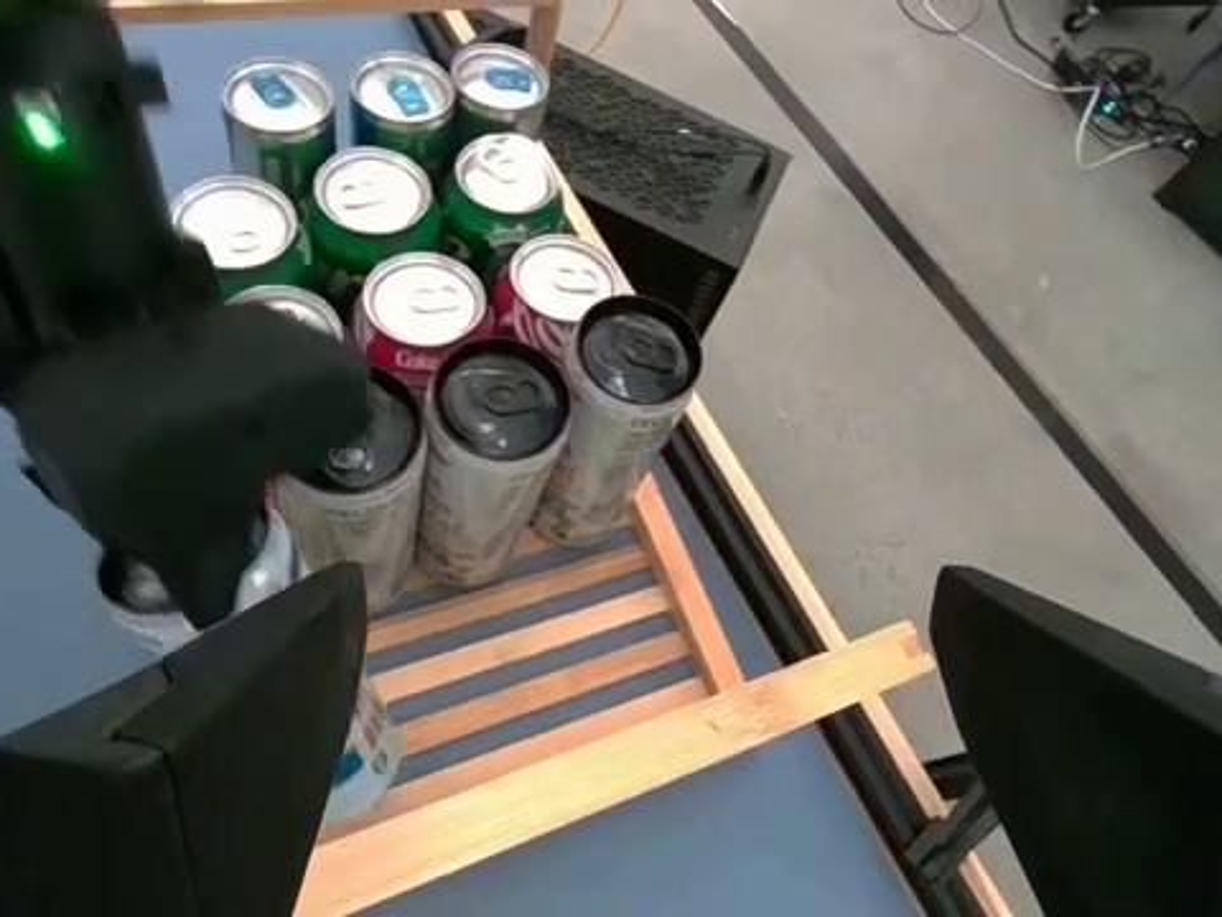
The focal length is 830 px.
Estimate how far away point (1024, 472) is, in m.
1.634
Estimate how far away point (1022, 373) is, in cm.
176.8
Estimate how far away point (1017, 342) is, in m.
1.813
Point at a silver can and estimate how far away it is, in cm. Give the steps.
Pixel: (278, 92)
Endpoints: (227, 132), (334, 132)
Apparent size = 334 - 227 = 107 px
Real size ≈ 4.9 cm
Depth = focal length × real size / apparent size = 830 × 4.9 / 107 = 38.0 cm
